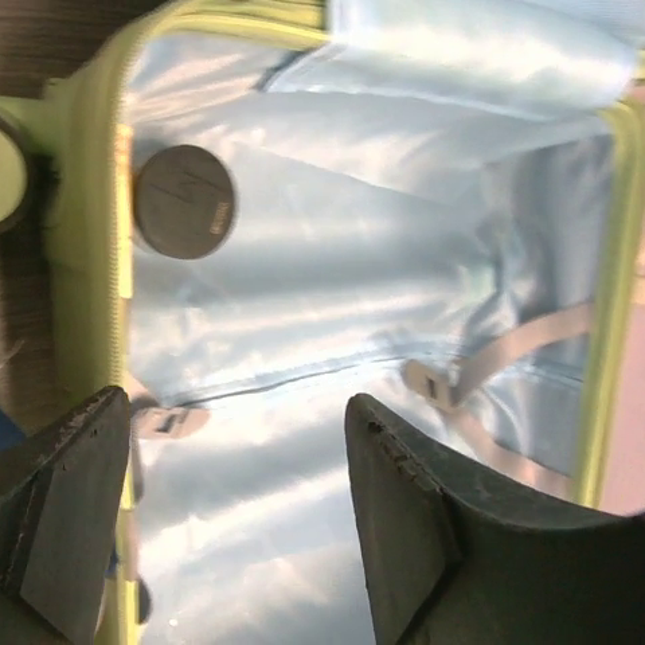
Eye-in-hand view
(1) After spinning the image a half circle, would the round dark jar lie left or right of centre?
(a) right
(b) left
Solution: (a)
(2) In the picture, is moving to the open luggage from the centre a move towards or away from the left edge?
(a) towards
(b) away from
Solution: (a)
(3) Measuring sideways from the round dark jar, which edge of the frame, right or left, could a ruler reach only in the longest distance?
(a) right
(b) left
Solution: (a)
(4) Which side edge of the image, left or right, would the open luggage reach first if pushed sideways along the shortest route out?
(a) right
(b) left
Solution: (b)
